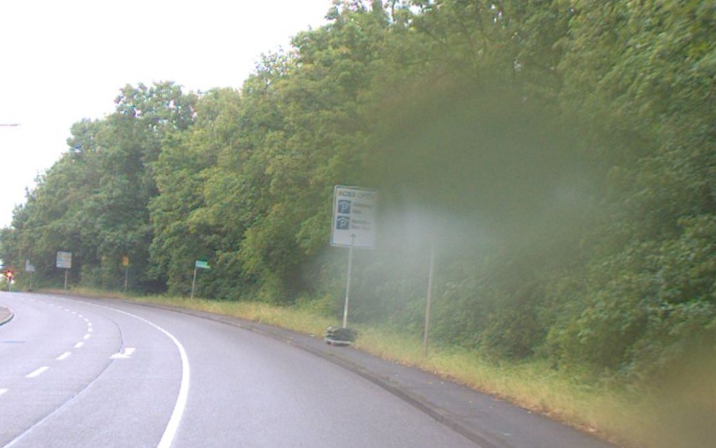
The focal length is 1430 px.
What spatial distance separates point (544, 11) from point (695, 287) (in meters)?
11.7

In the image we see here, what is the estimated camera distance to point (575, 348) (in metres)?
23.4

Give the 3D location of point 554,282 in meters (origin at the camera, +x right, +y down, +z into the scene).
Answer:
(4.09, 1.16, 29.78)

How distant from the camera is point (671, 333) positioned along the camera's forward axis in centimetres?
2095

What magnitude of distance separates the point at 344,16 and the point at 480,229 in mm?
30439

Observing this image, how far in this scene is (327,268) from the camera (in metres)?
56.0

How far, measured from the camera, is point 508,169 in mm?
28270

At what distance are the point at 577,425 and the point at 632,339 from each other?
8.21 metres

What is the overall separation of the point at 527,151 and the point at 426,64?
5.60m

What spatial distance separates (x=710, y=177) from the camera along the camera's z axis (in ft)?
66.5

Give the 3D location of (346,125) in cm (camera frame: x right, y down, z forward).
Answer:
(-46, -343, 5274)

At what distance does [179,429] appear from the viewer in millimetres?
15843

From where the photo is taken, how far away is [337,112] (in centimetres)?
5227

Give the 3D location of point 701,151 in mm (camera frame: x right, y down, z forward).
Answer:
(4756, -951, 19928)

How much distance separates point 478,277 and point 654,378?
11.4m

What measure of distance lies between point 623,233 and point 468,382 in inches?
146

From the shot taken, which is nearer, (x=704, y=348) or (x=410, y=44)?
(x=704, y=348)

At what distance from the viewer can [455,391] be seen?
70.6ft

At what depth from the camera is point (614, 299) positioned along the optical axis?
74.4 ft
